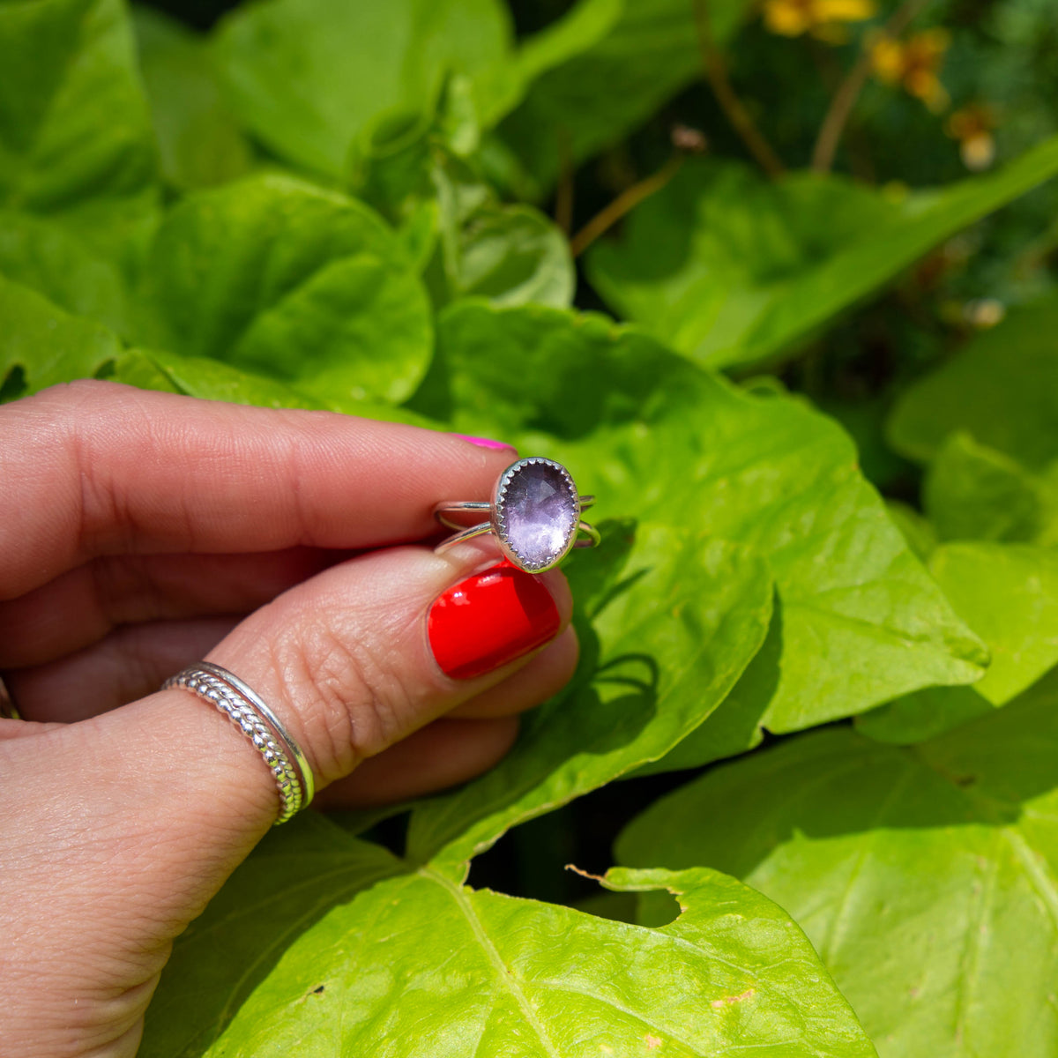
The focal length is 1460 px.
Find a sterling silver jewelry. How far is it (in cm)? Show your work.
Location: (527, 514)
Endpoints: (434, 517), (592, 502)
Apparent size = √((592 - 434)² + (517 - 502)²) = 159 px
Real size ≈ 2.0 cm
Depth = focal length × real size / apparent size = 1460 × 2.0 / 159 = 18.4 cm
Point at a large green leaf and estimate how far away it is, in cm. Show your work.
Location: (720, 494)
Endpoints: (454, 308), (970, 681)
Apparent size = √((970 - 454)² + (681 - 308)²) = 637 px
Real size ≈ 9.6 cm
Depth = focal length × real size / apparent size = 1460 × 9.6 / 637 = 22.0 cm
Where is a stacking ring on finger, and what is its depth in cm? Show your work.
Location: (255, 731)
Endpoints: (197, 663), (310, 799)
Apparent size = √((310 - 197)² + (799 - 663)²) = 177 px
Real size ≈ 2.1 cm
Depth = focal length × real size / apparent size = 1460 × 2.1 / 177 = 17.3 cm
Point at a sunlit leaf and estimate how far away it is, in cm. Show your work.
Location: (289, 290)
Endpoints: (153, 245), (430, 339)
Apparent size = √((430 - 153)² + (339 - 245)²) = 293 px
Real size ≈ 4.6 cm
Depth = focal length × real size / apparent size = 1460 × 4.6 / 293 = 22.9 cm
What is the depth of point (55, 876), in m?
0.16
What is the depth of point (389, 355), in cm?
22.9
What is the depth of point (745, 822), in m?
0.21
